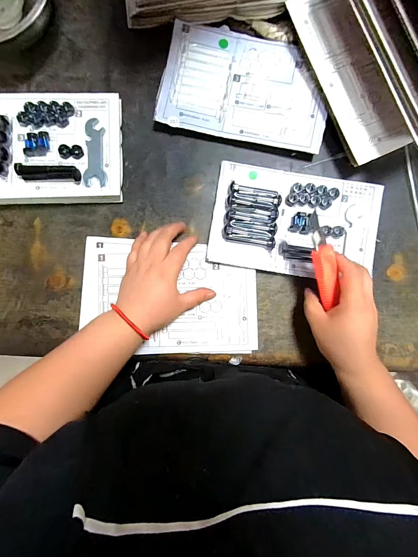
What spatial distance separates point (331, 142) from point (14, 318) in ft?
1.751

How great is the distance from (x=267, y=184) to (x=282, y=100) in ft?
0.396

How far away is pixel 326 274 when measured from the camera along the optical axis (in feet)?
1.056

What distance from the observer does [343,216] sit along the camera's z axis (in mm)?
382

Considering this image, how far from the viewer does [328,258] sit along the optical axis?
12.50 inches

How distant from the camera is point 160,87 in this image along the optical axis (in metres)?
0.380

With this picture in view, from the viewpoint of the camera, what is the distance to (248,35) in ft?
1.252

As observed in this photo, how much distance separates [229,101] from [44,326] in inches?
16.75

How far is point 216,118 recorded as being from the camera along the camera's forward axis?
381mm

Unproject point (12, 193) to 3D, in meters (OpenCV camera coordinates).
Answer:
(-0.275, -0.120, 0.370)

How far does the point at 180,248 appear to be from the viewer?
1.161 feet

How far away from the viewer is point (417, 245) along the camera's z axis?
15.26 inches

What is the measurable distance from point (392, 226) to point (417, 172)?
8.6 centimetres

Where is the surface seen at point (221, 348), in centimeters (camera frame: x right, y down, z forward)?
(1.7, 10.0, 37.5)

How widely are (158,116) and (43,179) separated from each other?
0.600 feet

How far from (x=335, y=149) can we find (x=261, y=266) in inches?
8.08

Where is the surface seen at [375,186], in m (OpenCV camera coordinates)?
(0.242, -0.134, 0.383)

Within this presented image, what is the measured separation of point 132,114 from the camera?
0.392 m
